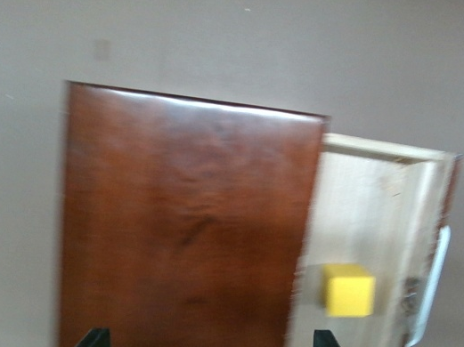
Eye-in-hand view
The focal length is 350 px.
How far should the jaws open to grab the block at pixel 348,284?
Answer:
It measures about 57 mm.
